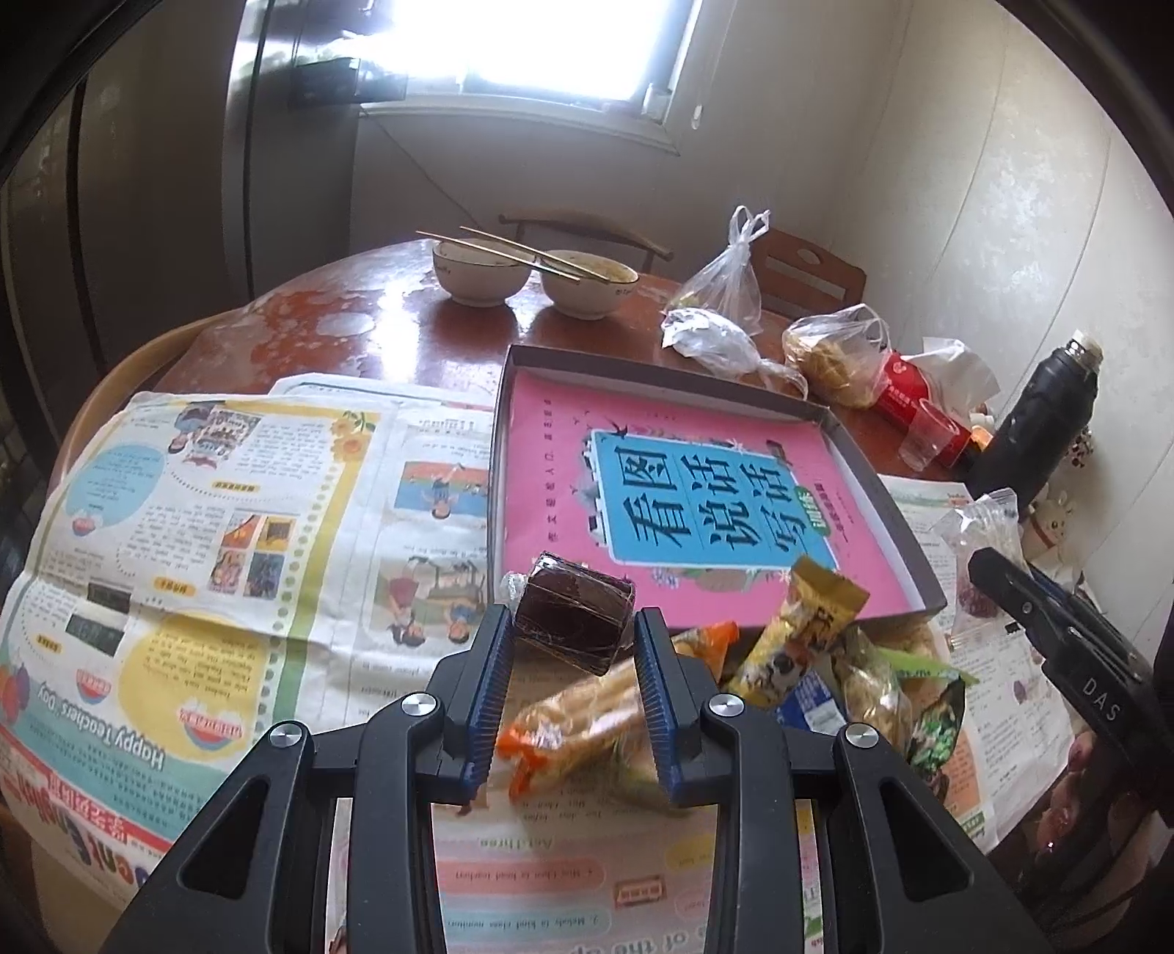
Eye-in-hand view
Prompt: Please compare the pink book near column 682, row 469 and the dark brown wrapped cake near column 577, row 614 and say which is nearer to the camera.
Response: the dark brown wrapped cake

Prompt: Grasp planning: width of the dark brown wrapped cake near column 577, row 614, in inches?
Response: about 1.2 in

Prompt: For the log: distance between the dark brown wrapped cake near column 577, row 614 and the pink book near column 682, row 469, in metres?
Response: about 0.207 m

